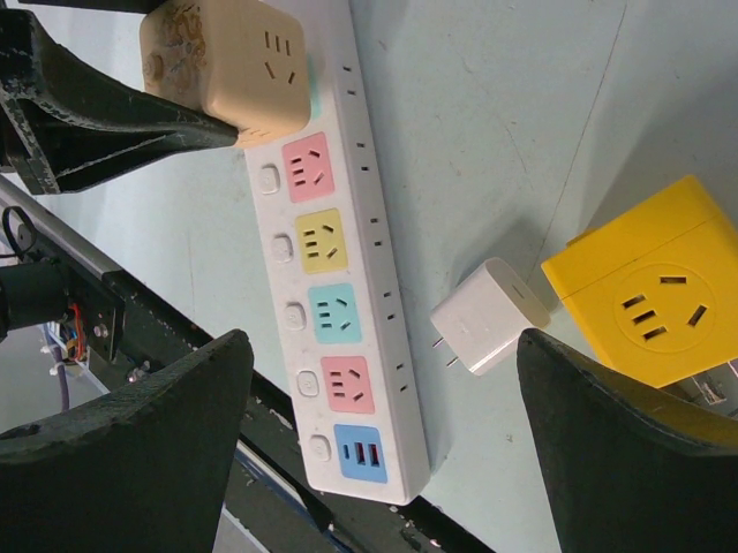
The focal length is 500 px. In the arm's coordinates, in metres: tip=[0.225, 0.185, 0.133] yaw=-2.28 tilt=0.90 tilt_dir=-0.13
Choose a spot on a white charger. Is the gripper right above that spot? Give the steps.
White charger: at (490, 308)
Spot straight below the gripper: (510, 284)
Gap right in the picture ≈ -0.007 m
Gap up in the picture ≈ -0.012 m
Picture right, in the arm's axes = (cos(yaw), sin(yaw)) = (cos(-2.28), sin(-2.28)) = (-0.651, -0.759)
Picture up, in the arm's axes = (-sin(yaw), cos(yaw)) = (0.759, -0.651)
Move = gap right × picture right + gap up × picture up = -0.007 × (-0.651, -0.759) + (-0.012) × (0.759, -0.651) = (-0.005, 0.013) m
New position = tip + move = (0.225, 0.185) + (-0.005, 0.013) = (0.220, 0.198) m
Length of the move = √((-0.005)² + 0.013²) = 0.014 m
Lined up (within 0.02 m)? 0.014 < 0.02, so yes
